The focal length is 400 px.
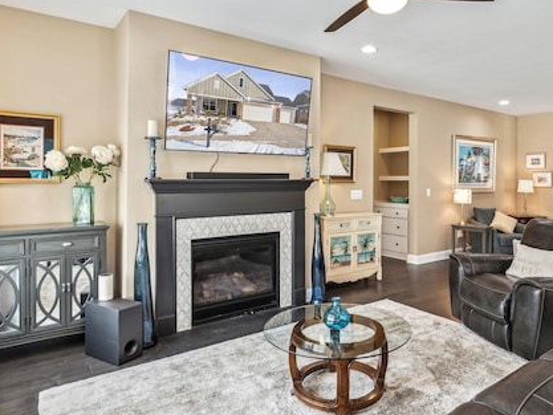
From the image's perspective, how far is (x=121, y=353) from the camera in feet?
9.89

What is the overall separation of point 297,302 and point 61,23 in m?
3.42

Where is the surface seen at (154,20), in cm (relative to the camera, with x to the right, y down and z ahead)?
(-103, -161, 350)

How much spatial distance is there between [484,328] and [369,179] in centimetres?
301

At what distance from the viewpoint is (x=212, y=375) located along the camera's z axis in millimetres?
2756

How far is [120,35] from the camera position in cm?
369

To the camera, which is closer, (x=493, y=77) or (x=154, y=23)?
(x=154, y=23)

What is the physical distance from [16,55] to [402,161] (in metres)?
5.65

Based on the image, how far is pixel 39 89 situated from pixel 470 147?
20.7 feet

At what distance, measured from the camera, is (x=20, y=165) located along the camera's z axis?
3.58 metres

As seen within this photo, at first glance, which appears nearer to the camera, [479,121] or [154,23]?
[154,23]

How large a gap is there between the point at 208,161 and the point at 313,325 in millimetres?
2010

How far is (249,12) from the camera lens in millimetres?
3301

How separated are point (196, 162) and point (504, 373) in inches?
119

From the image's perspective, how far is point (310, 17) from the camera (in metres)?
3.33

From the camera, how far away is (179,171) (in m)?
3.73

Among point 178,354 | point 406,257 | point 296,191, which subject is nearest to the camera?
point 178,354

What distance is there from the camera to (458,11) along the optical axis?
9.80 feet

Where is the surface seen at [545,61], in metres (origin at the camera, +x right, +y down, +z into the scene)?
(3.09, -1.68, 4.14)

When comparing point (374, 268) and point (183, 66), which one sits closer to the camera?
point (183, 66)

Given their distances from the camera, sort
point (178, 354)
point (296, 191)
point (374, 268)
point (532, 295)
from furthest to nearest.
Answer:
point (374, 268) → point (296, 191) → point (178, 354) → point (532, 295)

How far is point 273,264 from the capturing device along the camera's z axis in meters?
4.18

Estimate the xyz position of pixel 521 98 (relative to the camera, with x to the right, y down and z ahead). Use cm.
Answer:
(399, -177, 593)
